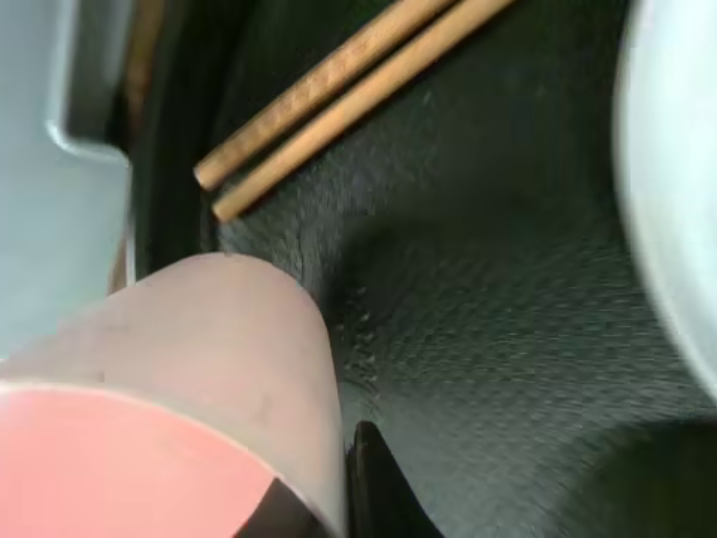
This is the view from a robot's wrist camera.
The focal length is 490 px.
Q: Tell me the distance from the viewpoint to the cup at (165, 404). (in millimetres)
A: 64 mm
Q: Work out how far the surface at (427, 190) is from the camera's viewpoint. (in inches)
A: 5.7 in
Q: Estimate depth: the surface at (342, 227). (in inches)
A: 6.2 in
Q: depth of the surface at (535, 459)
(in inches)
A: 5.6 in
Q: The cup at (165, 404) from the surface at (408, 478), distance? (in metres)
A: 0.116 m
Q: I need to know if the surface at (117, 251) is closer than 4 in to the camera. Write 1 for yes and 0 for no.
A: 0
